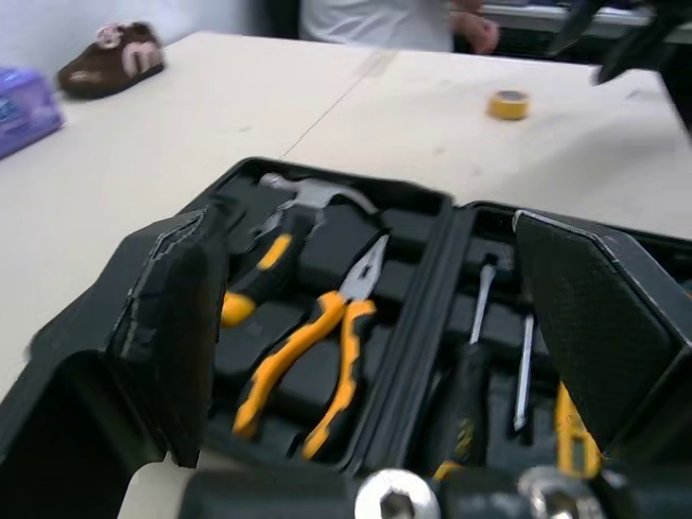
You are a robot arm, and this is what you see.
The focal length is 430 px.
Of the point at (371, 203) and the point at (277, 235), which has the smaller depth? Answer in a sentence.
=> The point at (371, 203) and the point at (277, 235) differ in depth, and the closer of them is the point at (277, 235).
What's the depth of the point at (385, 411) in this frame? Round it. Answer in a sentence.
=> Along the camera's viewing axis, the point at (385, 411) is 8 inches out.
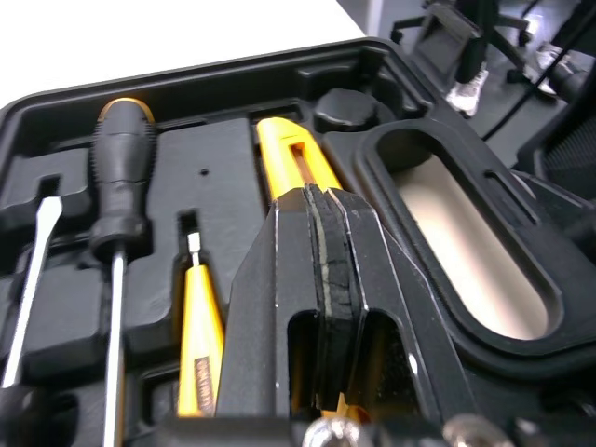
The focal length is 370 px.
Of the point at (292, 223) and the point at (215, 328), which has the smaller depth? Answer in a sentence.
=> The point at (292, 223) and the point at (215, 328) differ in depth, and the closer of them is the point at (292, 223).
What's the depth of the point at (325, 240) in this frame? Round it. Answer in a sentence.
=> Along the camera's viewing axis, the point at (325, 240) is 3 inches out.
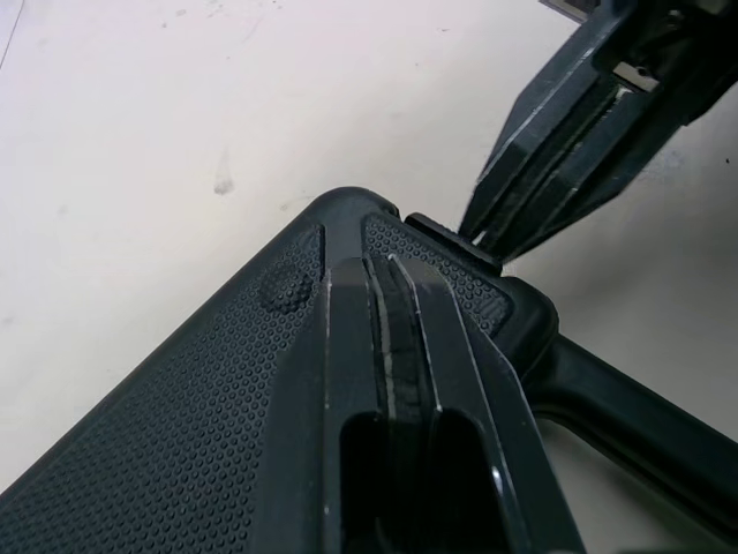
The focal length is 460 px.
Of the point at (668, 55) and the point at (316, 368), which has the smaller depth? Answer in a sentence.
=> The point at (668, 55) and the point at (316, 368) differ in depth, and the closer of them is the point at (316, 368).
What's the depth of the point at (650, 32) in this frame? Round it. Answer in a sentence.
=> Along the camera's viewing axis, the point at (650, 32) is 4 inches out.
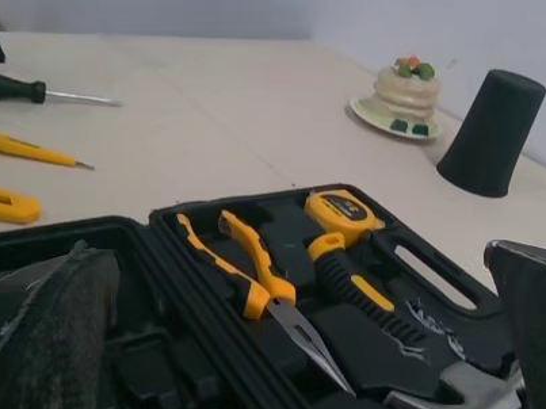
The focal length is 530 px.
Of the point at (195, 96) and the point at (457, 285), which has the smaller depth? Answer in a sentence.
=> The point at (195, 96) and the point at (457, 285) differ in depth, and the closer of them is the point at (457, 285).
What's the depth of the point at (163, 304) in this frame? Round it. Answer in a sentence.
=> Along the camera's viewing axis, the point at (163, 304) is 11 inches out.
